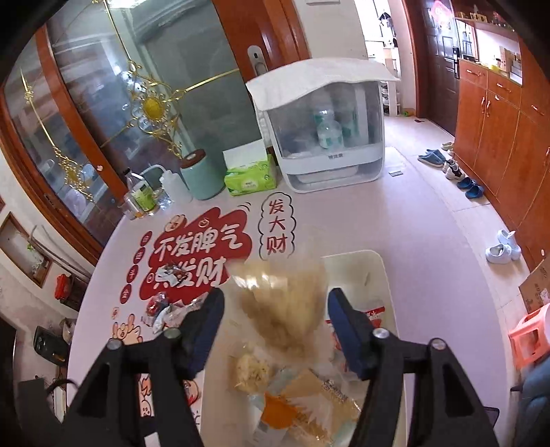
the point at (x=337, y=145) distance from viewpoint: 40.0 centimeters
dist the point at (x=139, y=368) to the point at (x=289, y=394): 23.1 centimeters
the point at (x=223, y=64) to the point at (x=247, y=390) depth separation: 16.9 centimeters
